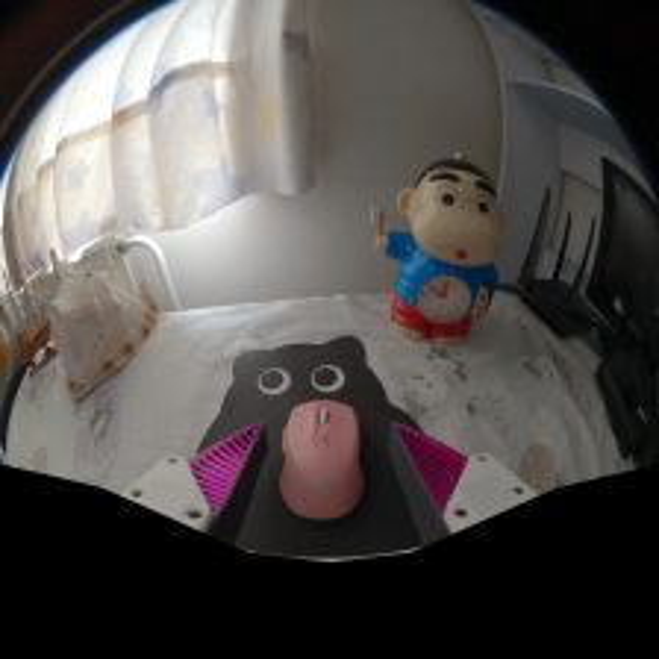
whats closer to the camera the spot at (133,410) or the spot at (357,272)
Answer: The spot at (133,410) is nearer the lens.
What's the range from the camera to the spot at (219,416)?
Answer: Close to 23.1 cm.
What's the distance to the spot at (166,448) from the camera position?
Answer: Roughly 19.5 cm.
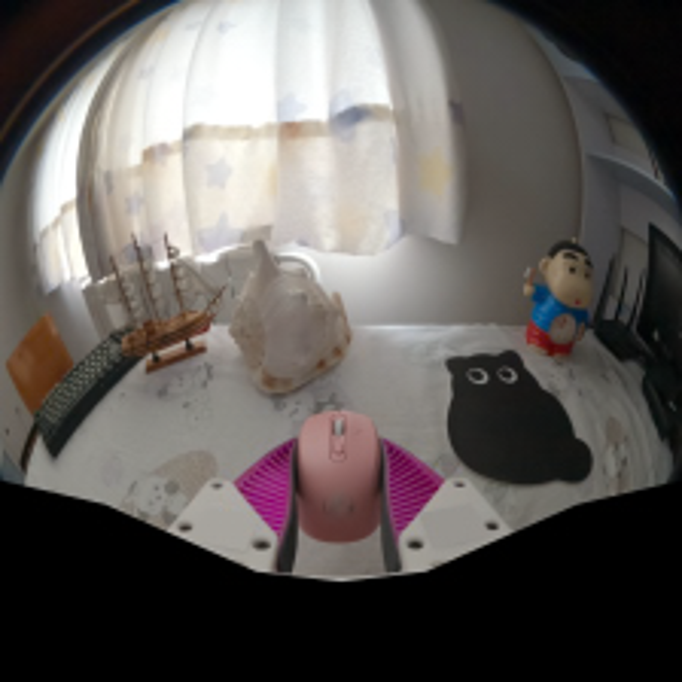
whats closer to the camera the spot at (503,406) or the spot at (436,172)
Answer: The spot at (503,406) is nearer the lens.
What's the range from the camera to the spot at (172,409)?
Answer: Close to 32.5 cm.
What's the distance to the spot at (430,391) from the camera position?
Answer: Roughly 36.0 cm.
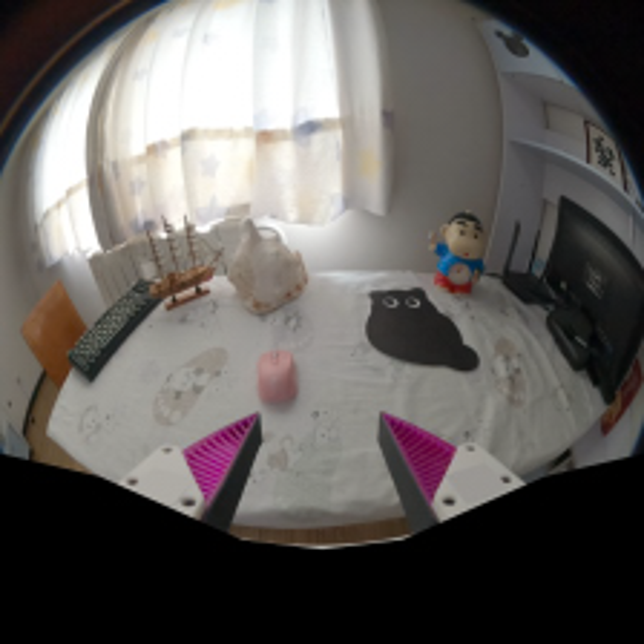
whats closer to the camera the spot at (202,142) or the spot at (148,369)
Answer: The spot at (148,369) is nearer the lens.
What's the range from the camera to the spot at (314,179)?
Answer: Close to 62.6 cm.
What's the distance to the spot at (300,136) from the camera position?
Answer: Roughly 55.8 cm.
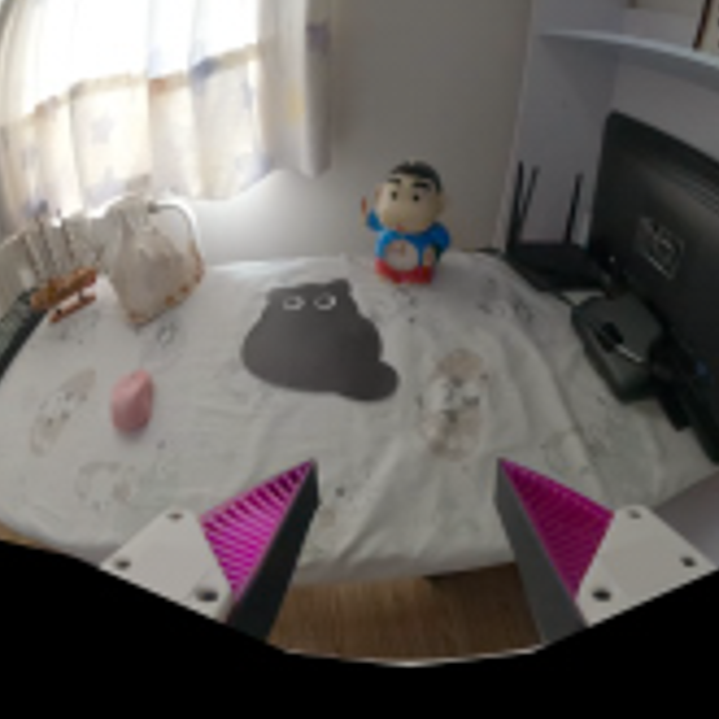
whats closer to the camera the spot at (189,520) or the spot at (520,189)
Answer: The spot at (189,520) is nearer the lens.
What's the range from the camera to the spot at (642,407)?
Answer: Close to 49.2 cm.
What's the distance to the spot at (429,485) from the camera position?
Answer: Roughly 43.4 cm.
